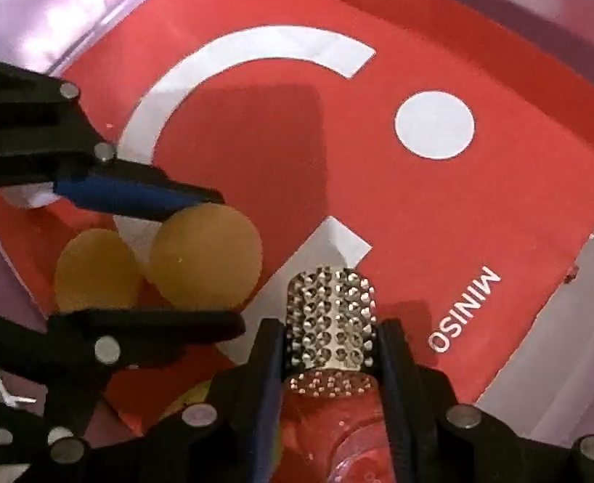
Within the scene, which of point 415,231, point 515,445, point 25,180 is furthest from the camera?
point 415,231

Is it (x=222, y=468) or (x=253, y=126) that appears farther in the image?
(x=253, y=126)

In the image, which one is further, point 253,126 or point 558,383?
point 253,126

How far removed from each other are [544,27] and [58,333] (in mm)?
192

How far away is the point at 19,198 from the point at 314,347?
0.485 ft

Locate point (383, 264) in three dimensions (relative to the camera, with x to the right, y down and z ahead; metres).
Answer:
(0.031, 0.008, 0.157)

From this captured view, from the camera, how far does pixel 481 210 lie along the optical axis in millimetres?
155

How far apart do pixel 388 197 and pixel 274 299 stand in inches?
2.24

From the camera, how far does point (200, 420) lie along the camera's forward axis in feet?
0.260

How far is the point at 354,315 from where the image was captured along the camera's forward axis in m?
0.111

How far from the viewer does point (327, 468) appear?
0.138 meters

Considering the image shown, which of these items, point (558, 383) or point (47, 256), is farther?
point (47, 256)

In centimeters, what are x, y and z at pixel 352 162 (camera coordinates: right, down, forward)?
(2.2, -3.1, 17.2)

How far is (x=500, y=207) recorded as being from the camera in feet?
0.504

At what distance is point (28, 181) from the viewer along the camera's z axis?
0.412 ft

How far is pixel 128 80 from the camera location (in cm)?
20.5

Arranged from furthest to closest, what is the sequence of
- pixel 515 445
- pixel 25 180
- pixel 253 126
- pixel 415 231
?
pixel 253 126 → pixel 415 231 → pixel 25 180 → pixel 515 445

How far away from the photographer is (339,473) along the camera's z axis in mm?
133

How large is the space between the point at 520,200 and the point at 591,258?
3.8 cm

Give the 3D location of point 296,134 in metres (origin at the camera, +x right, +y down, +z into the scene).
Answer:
(0.000, -0.044, 0.180)

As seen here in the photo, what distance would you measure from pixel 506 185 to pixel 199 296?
0.387 feet

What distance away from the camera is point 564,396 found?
0.437 ft

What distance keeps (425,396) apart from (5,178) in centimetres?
13.2
